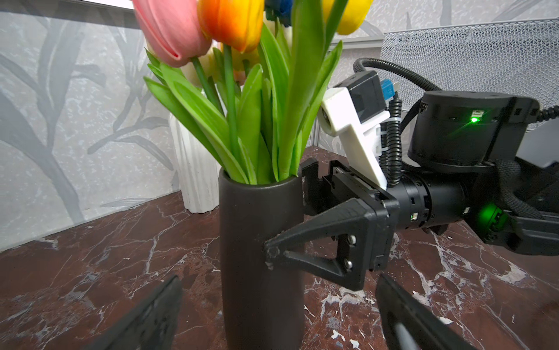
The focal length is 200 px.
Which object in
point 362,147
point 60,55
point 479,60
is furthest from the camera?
point 479,60

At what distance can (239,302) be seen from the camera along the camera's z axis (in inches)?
6.25

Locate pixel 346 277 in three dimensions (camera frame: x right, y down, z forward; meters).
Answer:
(0.048, 0.069, 0.140)

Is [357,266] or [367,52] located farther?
[367,52]

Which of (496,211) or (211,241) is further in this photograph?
(211,241)

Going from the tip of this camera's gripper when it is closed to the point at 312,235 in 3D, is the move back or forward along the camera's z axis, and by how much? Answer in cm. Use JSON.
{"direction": "forward", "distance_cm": 3.8}

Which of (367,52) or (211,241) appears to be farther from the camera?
(367,52)

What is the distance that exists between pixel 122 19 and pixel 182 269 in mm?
464

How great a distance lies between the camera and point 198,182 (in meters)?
0.42

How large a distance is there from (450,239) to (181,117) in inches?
20.81

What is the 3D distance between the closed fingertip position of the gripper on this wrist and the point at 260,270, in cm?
5.7

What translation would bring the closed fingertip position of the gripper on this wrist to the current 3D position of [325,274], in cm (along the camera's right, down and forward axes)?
(3.5, 1.8, 4.9)

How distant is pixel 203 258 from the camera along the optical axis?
34.8 cm

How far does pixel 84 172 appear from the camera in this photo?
423 mm

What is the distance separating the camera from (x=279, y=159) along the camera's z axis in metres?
0.13

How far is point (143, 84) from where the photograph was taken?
1.456ft

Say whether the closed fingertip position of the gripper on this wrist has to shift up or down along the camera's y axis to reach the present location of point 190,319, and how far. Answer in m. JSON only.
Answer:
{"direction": "down", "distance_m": 0.132}

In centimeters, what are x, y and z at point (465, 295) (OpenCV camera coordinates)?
(29.2, 17.6, 30.4)

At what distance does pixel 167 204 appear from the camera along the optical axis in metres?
0.47

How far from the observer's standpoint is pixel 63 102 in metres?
0.37

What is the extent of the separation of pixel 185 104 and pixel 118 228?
0.42 m

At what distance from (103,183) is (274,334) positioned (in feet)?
1.65

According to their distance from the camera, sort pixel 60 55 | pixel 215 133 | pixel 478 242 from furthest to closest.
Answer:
pixel 478 242, pixel 60 55, pixel 215 133

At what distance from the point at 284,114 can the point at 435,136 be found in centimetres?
12.8

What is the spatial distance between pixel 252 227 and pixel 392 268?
1.047ft

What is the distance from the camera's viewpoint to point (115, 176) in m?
0.46

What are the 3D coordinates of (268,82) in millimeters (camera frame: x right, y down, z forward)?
(-6, -54, 123)
